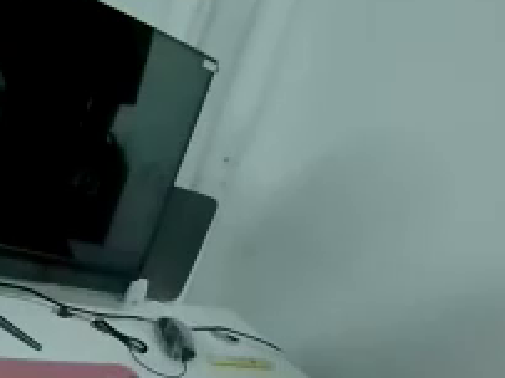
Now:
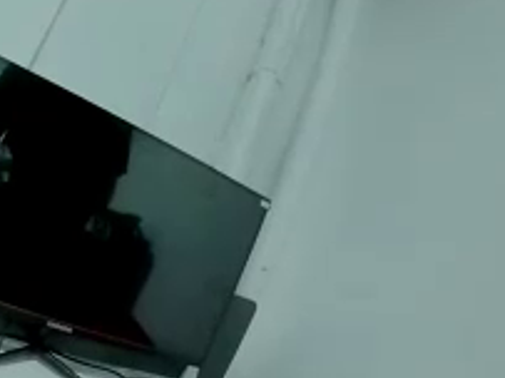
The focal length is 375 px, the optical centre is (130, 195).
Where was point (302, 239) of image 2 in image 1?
[278, 125]
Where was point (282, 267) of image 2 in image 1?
[248, 151]
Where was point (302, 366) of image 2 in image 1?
[281, 275]
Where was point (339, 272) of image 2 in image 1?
[323, 162]
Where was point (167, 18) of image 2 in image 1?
out of view
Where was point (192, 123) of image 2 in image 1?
out of view
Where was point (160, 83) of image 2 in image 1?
out of view
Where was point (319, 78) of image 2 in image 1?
out of view
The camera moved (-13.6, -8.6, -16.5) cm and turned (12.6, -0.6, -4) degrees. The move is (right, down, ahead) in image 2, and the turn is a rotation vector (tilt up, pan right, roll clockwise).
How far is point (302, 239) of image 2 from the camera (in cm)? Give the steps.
Match in image 1: (278, 125)
Lens distortion: too large to triangulate
Estimated depth ~ 110.6 cm
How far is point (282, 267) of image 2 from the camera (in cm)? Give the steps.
Match in image 1: (248, 151)
Lens distortion: too large to triangulate
Estimated depth ~ 107.9 cm
